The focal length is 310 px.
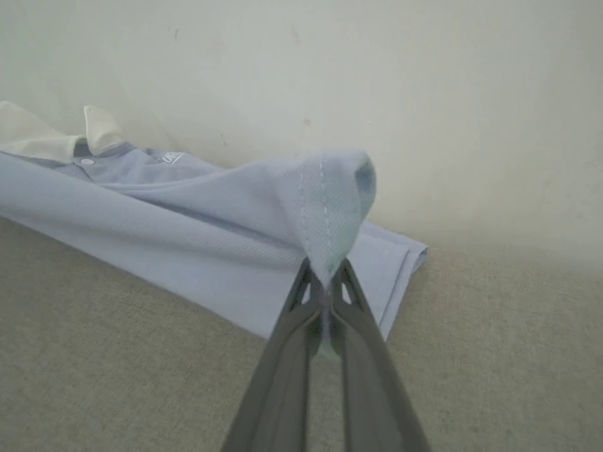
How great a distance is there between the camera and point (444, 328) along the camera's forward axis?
0.226 metres

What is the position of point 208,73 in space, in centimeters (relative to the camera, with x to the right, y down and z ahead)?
(-11.0, -18.1, 37.4)

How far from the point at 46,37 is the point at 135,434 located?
512mm

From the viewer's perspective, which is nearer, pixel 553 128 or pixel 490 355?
pixel 490 355

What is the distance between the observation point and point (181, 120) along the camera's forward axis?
17.45 inches

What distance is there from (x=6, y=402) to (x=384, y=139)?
379 millimetres

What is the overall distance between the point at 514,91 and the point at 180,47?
0.359 meters

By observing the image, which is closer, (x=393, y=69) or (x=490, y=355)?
(x=490, y=355)

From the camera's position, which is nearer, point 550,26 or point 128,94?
point 550,26

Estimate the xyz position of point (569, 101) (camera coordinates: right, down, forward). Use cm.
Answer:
(24.5, -11.5, 25.6)

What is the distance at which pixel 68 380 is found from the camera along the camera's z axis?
0.660 feet

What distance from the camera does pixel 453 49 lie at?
0.264 m

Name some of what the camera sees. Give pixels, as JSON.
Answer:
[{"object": "garment", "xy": [192, 220]}]

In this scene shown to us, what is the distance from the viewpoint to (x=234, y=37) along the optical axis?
0.330m

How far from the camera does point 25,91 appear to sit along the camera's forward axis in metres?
0.526

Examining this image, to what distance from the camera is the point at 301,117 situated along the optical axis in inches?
14.56

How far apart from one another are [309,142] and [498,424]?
331 mm

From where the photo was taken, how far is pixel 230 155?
1.492 ft
